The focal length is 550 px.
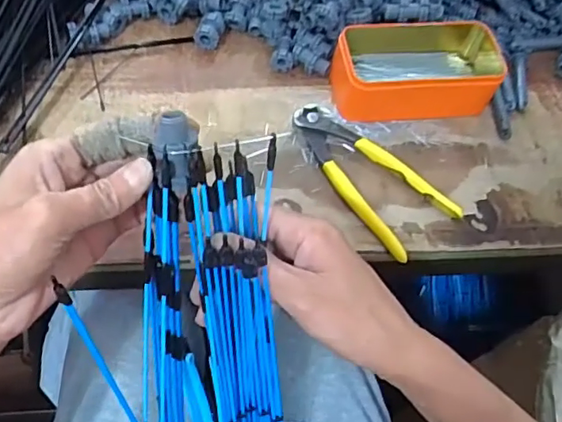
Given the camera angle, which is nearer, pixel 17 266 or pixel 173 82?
pixel 17 266

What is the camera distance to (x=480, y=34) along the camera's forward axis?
545 millimetres

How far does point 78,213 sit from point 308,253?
0.405 feet

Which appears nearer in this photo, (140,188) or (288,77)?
(140,188)

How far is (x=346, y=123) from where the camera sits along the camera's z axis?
1.704 feet

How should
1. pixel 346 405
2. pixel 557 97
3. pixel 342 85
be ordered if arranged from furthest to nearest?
1. pixel 557 97
2. pixel 342 85
3. pixel 346 405

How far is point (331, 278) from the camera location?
0.971 feet

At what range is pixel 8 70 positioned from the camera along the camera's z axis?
46.3cm

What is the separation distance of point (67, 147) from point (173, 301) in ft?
0.346

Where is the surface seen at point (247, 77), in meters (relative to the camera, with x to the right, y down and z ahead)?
(-0.034, -0.127, 0.536)

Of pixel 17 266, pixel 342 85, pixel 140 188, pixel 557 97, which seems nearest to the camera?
pixel 17 266

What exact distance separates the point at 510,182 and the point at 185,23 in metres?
0.344

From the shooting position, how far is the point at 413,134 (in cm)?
52.7

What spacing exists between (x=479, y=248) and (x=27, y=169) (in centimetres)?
35.8

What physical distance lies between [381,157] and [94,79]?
271 mm

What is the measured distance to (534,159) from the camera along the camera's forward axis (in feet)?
1.713

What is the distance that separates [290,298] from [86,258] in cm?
11.5

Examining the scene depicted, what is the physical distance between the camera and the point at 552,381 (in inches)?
18.74

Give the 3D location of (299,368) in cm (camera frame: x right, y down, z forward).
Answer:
(1.5, 13.5, 46.1)

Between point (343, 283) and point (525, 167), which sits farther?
point (525, 167)

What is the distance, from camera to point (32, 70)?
48.0cm

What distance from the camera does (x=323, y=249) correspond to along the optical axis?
11.86 inches

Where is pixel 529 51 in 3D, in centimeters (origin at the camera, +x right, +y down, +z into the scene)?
(24.1, -15.4, 57.7)
